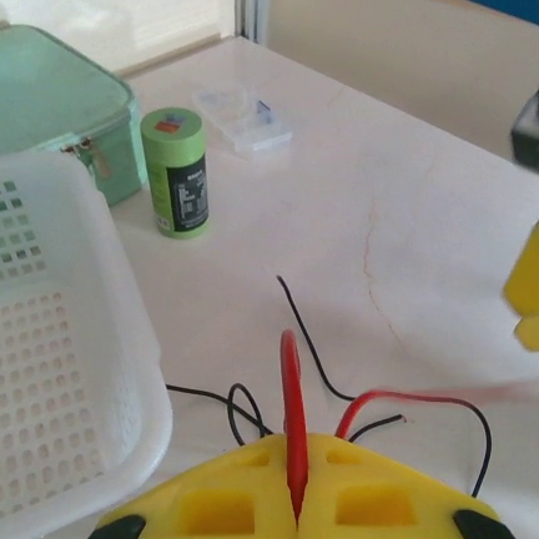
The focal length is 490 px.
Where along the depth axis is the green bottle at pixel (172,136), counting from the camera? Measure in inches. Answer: 14.8 inches.
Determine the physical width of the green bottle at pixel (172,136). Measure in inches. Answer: The green bottle at pixel (172,136): about 1.8 inches.
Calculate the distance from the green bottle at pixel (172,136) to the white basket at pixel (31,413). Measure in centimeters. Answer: Close to 22.2 centimeters.
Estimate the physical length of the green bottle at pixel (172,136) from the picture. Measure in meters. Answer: Roughly 0.112 meters at its longest.
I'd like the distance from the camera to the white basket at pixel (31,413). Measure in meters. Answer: The depth is 0.325 meters.
